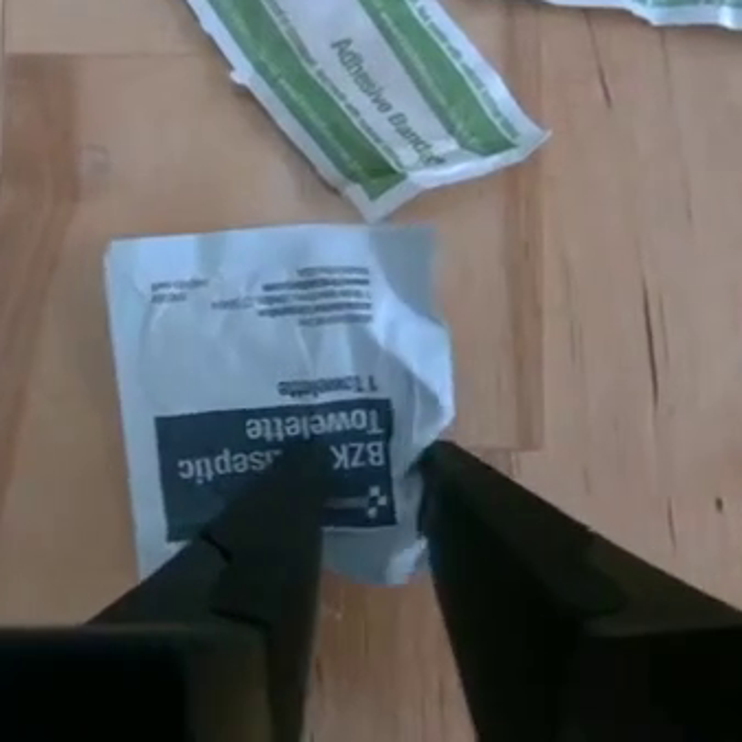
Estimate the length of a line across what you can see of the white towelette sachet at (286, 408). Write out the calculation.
Physical span ≈ 3.8 cm
Endpoints: (121, 422), (453, 395)
Span in the image = √((453 − 121)² + (422 − 395)²) = 333 px
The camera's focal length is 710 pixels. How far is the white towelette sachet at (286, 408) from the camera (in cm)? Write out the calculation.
Depth = focal length × physical span ÷ span in the image = 710 × 3.8 ÷ 333 = 8.1 cm
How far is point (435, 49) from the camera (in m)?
0.083
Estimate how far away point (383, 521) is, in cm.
8.1
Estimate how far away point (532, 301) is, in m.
0.084
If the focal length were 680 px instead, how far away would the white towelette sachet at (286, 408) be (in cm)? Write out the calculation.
Depth = focal length × physical span ÷ span in the image = 680 × 3.8 ÷ 333 = 7.8 cm
